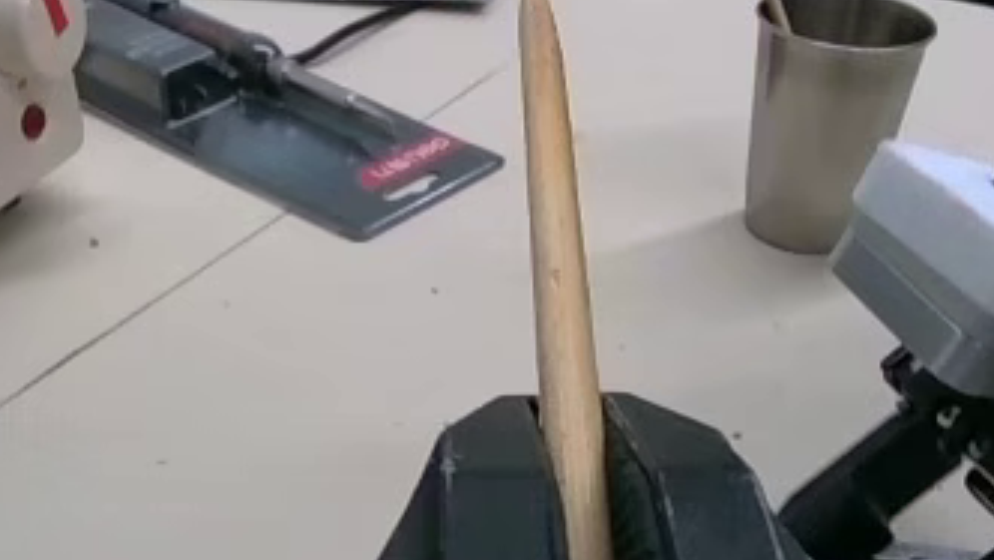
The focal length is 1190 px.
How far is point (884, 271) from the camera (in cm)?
22.2
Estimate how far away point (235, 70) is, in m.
0.544
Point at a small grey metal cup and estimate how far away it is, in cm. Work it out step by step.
Pixel: (836, 76)
Endpoints: (754, 117), (900, 127)
Span in pixels = √((900 − 754)² + (127 − 117)²) = 146 px
Actual span ≈ 5.3 cm
Depth = focal length × actual span / span in pixels = 1190 × 5.3 / 146 = 43.2 cm
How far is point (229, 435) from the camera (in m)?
0.354
